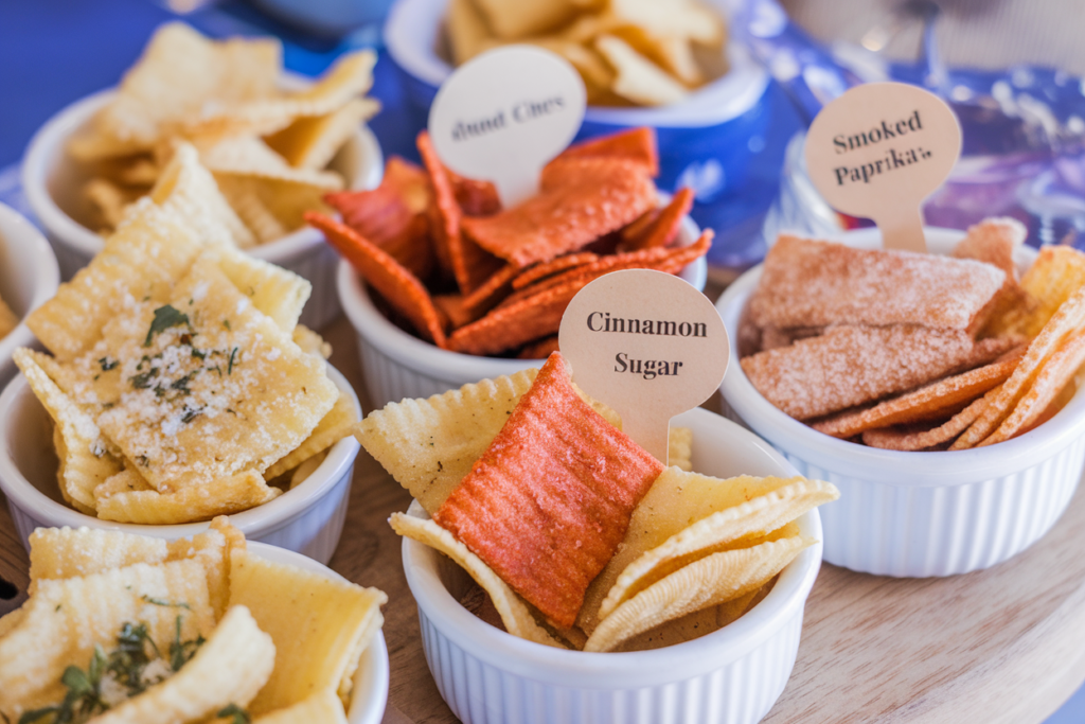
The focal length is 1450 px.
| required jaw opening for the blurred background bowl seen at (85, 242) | 8.5 cm |
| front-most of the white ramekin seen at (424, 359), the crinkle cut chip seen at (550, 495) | The crinkle cut chip |
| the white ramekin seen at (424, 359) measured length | 8.4 cm |
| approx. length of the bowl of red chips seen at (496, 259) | 8.8 cm |
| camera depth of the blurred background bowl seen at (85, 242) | 38.0 cm |
